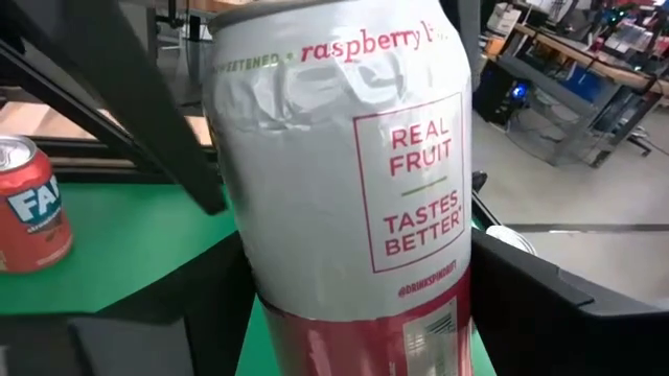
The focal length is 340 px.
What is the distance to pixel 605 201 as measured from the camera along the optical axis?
8.311ft

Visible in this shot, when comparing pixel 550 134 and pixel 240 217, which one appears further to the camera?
pixel 550 134

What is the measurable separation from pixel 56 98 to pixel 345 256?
0.44 m

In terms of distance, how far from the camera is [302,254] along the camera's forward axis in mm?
71

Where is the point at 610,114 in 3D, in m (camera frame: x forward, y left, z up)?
(2.756, -2.280, 0.590)

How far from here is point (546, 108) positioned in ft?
9.98

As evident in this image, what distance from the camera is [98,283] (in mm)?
333

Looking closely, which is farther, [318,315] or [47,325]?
[318,315]

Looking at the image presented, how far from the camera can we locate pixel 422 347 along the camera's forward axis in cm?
7.9

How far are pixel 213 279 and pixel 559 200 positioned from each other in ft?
9.26

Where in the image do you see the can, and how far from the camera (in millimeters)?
[345, 179], 64 millimeters

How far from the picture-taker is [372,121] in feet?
0.20

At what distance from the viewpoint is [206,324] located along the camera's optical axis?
2.61 inches

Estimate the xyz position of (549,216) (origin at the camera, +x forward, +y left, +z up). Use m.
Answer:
(2.168, -1.391, -0.193)

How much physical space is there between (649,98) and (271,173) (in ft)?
11.84

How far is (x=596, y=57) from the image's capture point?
2564 mm

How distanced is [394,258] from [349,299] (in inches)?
0.52

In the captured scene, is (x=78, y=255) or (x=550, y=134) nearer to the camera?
(x=78, y=255)
